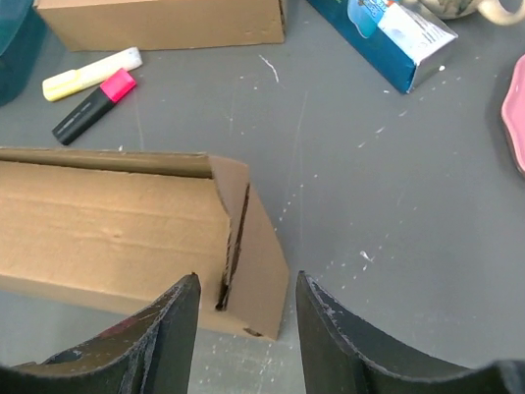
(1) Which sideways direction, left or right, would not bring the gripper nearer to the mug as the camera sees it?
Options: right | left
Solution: left
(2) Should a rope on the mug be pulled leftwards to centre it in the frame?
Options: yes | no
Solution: yes
